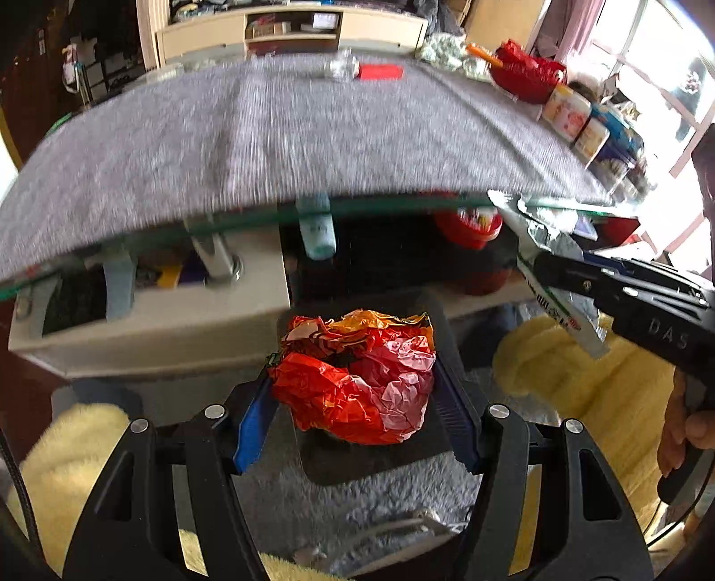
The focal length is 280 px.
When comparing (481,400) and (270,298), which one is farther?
(270,298)

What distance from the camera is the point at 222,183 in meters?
0.160

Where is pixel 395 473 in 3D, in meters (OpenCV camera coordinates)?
(0.065, 0.330, 0.407)

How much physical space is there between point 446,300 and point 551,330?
0.704ft

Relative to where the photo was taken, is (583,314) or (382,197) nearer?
(583,314)

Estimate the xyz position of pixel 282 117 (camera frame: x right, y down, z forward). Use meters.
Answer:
(-0.071, -0.158, 0.214)

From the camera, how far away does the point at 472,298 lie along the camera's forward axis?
1.691 ft

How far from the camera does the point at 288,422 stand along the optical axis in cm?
42.5

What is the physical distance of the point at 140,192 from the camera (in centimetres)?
14.9

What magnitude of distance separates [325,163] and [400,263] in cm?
20.7

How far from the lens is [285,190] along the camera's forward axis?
163 millimetres

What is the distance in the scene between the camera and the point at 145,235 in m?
0.137

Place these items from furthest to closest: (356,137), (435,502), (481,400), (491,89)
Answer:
(491,89) → (435,502) → (356,137) → (481,400)

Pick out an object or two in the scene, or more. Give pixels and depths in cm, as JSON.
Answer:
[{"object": "black bin", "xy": [429, 452], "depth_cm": 23.8}]

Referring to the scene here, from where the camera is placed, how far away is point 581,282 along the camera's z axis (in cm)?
10.7

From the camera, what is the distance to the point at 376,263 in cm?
36.0

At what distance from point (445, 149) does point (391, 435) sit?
235 mm

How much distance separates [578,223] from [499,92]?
1.103 ft
